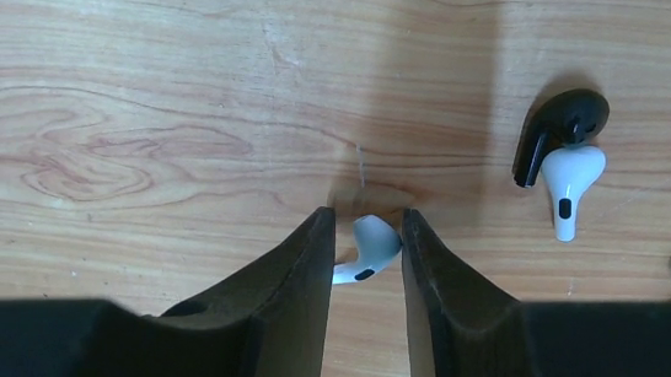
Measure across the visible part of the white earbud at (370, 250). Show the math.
True size ~ 2.1 cm
Edges: (358, 280), (383, 221)
Apparent size = sqrt((383 - 358)**2 + (280 - 221)**2) = 64 px
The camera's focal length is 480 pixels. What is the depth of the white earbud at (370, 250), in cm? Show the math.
Distance = focal length * true size / apparent size = 480 * 2.1 / 64 = 15.8 cm
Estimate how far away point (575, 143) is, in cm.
12.3
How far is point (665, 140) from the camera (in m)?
0.131
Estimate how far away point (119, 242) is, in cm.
16.8
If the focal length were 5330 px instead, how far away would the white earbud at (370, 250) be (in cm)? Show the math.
Distance = focal length * true size / apparent size = 5330 * 2.1 / 64 = 174.9 cm
